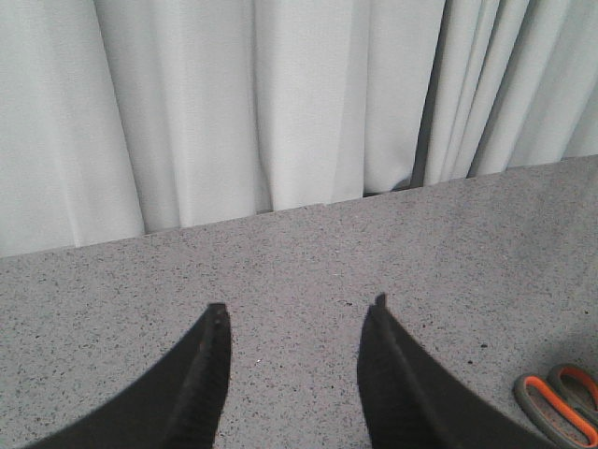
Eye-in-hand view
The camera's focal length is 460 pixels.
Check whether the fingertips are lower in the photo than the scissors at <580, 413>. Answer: No
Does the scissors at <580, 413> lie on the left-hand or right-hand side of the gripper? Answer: Right
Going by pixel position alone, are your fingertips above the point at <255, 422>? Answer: Yes
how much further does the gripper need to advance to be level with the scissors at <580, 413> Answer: Around 7.6in
